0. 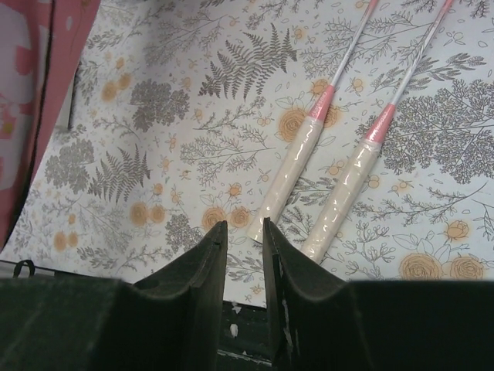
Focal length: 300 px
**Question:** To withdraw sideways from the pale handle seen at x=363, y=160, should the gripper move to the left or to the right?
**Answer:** Left

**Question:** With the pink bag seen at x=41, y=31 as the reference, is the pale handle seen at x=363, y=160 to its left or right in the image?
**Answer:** Right

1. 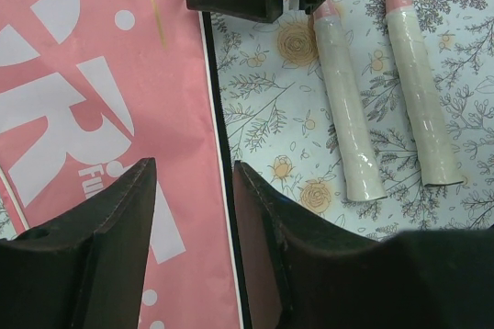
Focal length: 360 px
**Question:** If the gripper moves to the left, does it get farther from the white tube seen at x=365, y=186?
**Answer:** Yes

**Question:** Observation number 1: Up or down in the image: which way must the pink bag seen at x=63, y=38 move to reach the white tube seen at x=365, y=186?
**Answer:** Down

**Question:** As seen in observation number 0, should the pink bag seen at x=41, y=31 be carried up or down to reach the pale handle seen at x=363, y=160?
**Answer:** Down

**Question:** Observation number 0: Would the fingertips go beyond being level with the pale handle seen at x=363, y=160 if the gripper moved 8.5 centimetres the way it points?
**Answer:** No

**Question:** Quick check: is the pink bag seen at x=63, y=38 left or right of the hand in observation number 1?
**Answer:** Left

